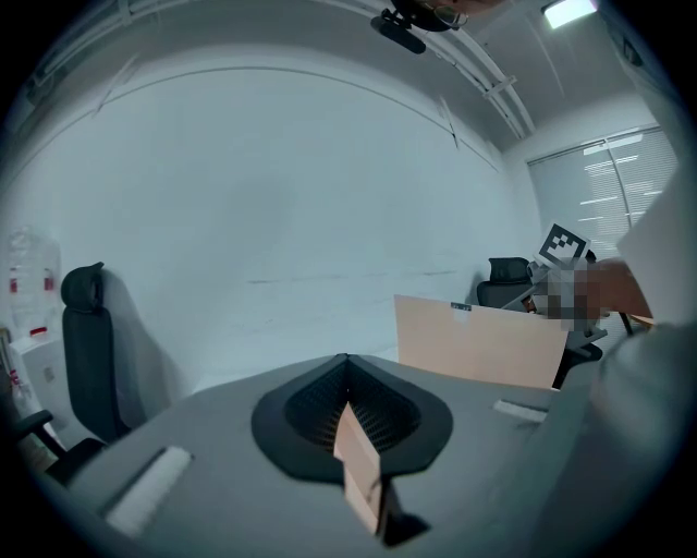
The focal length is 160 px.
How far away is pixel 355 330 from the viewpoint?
618 millimetres

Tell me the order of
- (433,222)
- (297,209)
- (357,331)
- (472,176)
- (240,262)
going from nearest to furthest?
(240,262), (297,209), (357,331), (433,222), (472,176)

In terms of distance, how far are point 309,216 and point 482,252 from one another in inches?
48.30

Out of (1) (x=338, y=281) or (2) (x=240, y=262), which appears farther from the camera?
(1) (x=338, y=281)

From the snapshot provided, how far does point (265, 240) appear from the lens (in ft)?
1.674

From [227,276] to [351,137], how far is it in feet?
2.550

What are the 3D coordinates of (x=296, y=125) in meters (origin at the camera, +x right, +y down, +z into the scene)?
(-0.215, -0.631, 0.539)

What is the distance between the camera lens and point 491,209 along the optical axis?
1138mm

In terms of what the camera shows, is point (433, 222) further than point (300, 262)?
Yes

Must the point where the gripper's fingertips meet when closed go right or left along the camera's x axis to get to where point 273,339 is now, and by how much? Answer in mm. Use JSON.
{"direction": "left", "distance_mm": 258}

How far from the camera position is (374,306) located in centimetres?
65.1

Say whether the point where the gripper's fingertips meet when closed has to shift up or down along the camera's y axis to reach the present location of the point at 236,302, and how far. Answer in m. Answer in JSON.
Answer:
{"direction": "down", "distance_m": 0.038}

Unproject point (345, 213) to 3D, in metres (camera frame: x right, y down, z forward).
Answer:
(-0.006, -0.240, 0.618)

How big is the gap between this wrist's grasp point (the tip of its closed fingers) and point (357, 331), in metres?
0.540

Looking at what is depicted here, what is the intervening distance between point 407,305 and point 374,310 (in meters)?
0.307

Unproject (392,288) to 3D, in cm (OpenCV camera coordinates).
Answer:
(19.4, 5.9, 68.8)

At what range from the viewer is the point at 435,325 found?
0.301 meters

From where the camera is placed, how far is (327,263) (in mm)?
588

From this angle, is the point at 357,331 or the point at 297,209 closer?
the point at 297,209

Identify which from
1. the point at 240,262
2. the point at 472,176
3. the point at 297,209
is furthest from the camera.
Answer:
the point at 472,176

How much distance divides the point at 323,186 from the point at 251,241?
0.336 meters

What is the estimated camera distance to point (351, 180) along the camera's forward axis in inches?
24.75

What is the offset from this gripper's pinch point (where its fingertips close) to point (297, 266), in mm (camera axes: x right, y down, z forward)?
(-178, -81, 440)

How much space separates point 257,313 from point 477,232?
140.6cm

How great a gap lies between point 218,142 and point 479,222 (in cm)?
161.3

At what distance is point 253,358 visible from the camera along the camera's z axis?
1.577 ft

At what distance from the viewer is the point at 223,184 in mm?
449
